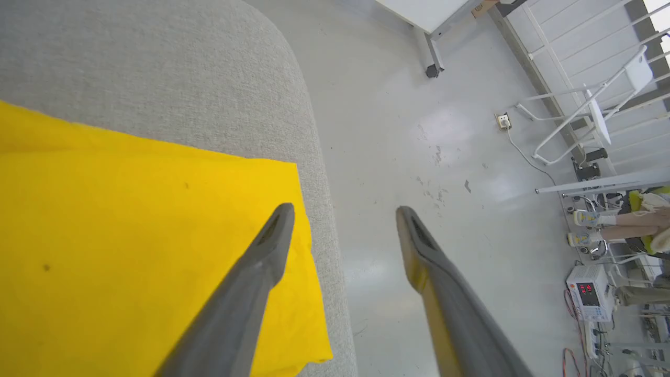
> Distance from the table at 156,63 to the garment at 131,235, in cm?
Straight line: 12.9 cm.
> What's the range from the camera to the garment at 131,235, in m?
Looks like 0.149 m.
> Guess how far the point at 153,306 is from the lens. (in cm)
I'd say 14.4 cm.
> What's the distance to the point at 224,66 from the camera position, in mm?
Roughly 230 mm from the viewpoint.
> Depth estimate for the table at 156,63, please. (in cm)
I'd estimate 19.0 cm.
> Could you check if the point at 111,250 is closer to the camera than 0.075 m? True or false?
false
